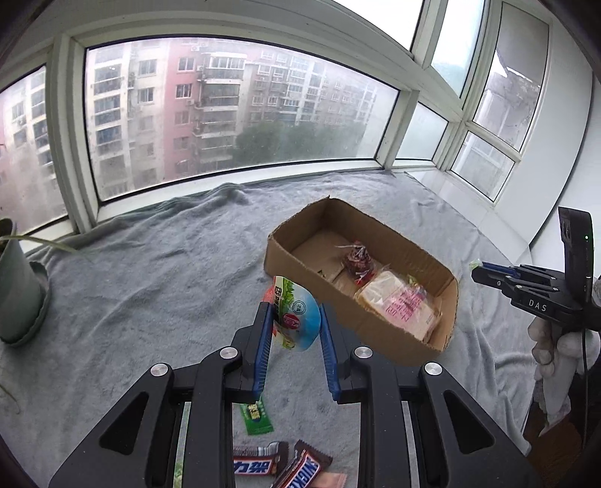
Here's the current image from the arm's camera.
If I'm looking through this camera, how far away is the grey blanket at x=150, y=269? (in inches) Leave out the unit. 10.5
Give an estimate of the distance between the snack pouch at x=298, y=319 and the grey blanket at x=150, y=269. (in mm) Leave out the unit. 257
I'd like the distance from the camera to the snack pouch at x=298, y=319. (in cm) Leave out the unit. 11.0
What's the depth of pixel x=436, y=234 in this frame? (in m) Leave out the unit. 0.525
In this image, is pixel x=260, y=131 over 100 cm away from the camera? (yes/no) no
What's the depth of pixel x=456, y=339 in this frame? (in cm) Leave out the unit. 29.0
